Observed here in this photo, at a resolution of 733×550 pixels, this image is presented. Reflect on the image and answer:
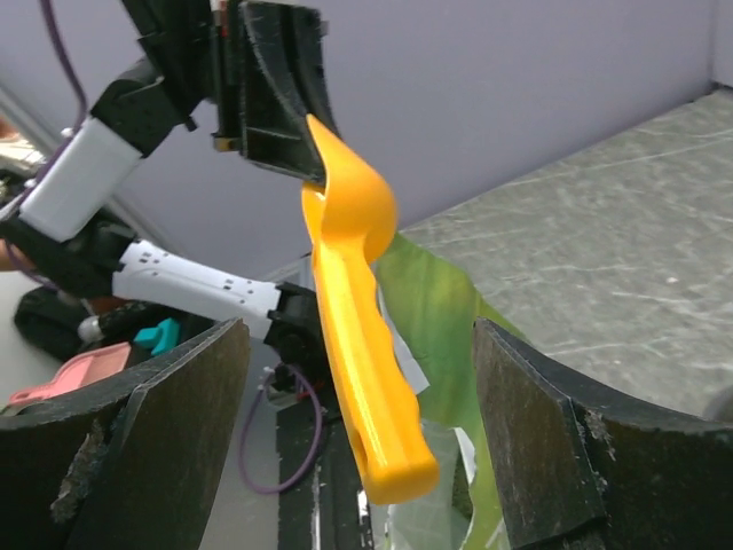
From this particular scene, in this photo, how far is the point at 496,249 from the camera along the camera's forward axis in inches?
28.10

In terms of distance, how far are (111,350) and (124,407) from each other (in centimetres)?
88.4

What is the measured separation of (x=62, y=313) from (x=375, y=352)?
251.2 cm

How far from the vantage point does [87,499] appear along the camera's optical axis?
68 millimetres

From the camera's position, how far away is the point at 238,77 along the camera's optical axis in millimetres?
294

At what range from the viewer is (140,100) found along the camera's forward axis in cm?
38.2

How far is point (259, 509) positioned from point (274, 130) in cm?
48.3

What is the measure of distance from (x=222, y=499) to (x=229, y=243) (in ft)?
1.520

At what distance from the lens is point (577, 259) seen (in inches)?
24.90

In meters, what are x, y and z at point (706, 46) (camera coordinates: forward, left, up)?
(0.750, -0.556, 0.380)

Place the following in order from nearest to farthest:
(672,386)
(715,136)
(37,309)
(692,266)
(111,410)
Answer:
(111,410) → (672,386) → (692,266) → (715,136) → (37,309)

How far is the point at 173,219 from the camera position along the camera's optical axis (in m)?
0.830

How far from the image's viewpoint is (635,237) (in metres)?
0.615

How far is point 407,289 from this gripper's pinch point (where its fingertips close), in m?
0.169

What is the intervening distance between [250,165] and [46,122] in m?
0.306

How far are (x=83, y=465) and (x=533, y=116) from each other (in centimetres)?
84.5

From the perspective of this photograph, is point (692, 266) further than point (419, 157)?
No

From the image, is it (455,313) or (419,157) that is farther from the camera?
(419,157)

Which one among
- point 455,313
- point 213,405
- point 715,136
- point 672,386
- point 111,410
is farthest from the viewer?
point 715,136

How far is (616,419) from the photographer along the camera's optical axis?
6.8 centimetres

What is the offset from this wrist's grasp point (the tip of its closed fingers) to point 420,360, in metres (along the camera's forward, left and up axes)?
(0.142, -0.035, -0.038)

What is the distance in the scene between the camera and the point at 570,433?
0.073m

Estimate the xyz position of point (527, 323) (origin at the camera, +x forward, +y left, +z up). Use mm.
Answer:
(595, -202, -68)

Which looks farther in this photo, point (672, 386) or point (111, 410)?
point (672, 386)

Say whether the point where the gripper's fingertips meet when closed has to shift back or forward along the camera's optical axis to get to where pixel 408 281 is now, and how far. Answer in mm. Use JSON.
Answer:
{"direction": "forward", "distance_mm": 170}

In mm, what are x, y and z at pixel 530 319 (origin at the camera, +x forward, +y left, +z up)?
(598, -207, -62)

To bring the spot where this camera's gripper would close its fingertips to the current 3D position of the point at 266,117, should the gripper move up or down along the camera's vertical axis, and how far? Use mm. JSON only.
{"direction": "up", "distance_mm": 123}
